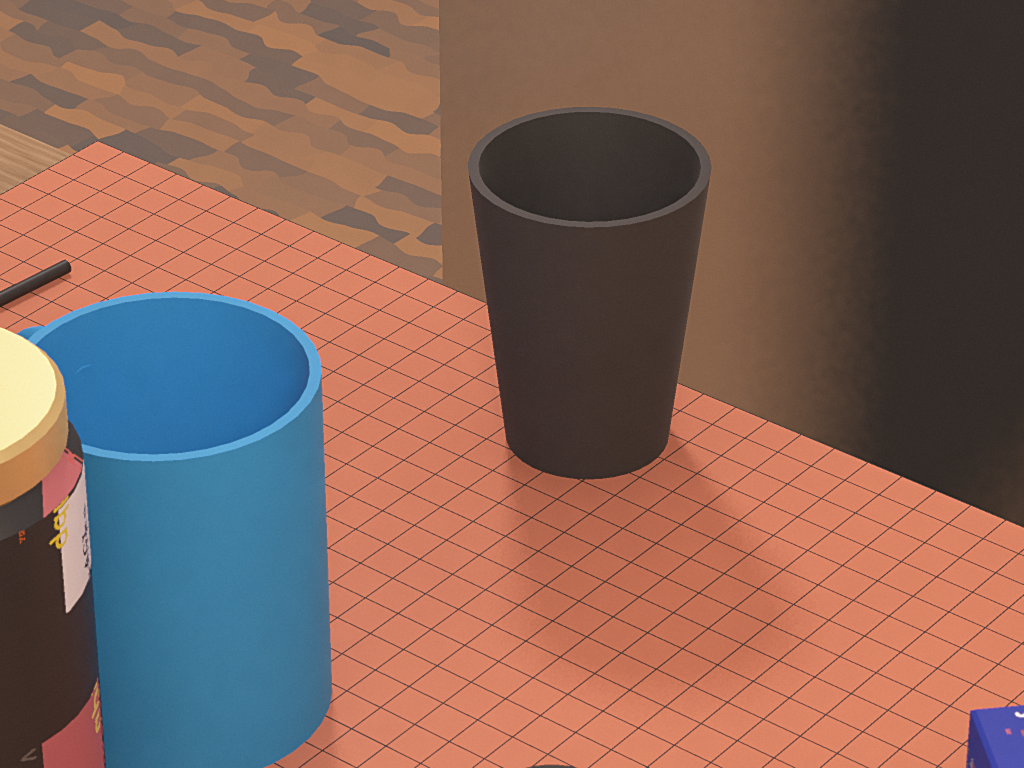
The spot at (767, 86) farther than the spot at (228, 569) by? 23.2 in
From the camera, how far is the cup @ (588, 281)? 43.8 in
Along the viewing direction, how far away is the mug @ (201, 525)? 39.2 in
which one is more distant the spot at (301, 472) or the spot at (256, 19) The spot at (256, 19)
Range to the spot at (1013, 444)? 62.7 in
Let me know the depth of the spot at (556, 311). 44.1 in
